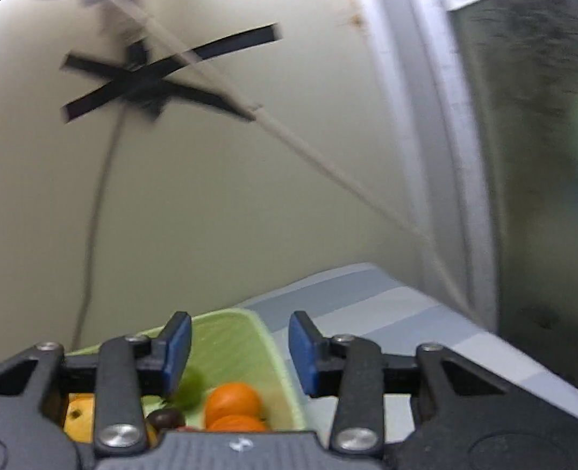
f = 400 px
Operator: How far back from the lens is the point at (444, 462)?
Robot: It's 0.051 meters away.
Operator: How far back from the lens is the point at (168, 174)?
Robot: It's 0.388 meters away.
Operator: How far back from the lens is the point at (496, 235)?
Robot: It's 0.394 meters away.
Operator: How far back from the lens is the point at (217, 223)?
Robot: It's 0.410 meters away.
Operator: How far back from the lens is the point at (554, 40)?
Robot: It's 0.234 meters away.
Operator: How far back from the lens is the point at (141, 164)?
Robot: It's 0.380 meters away.
